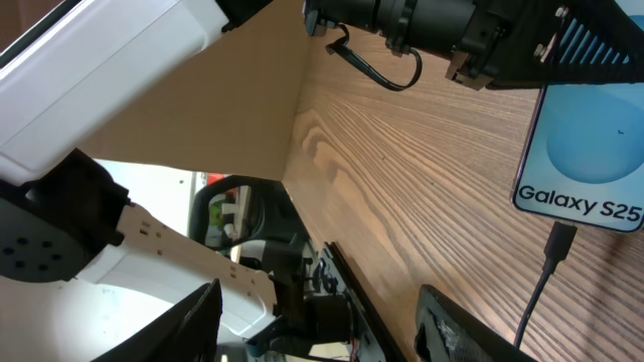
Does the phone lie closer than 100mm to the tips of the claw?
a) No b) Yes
a
